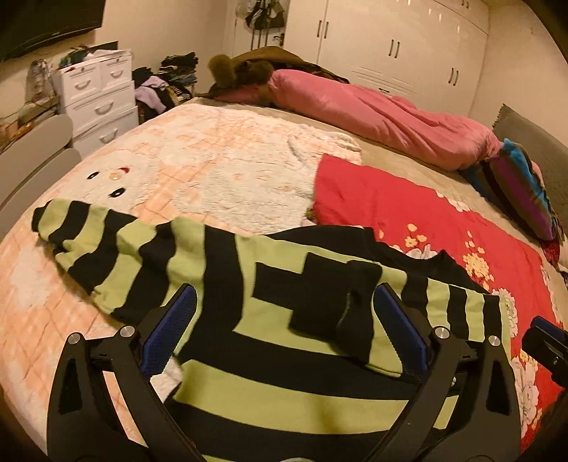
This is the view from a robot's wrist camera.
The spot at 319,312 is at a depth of 18.4 centimetres.
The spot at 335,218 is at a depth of 29.2 centimetres.
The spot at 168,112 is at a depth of 63.7 centimetres.
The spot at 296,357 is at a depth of 16.6 centimetres.
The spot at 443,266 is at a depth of 25.6 centimetres.
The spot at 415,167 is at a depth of 57.8 centimetres.
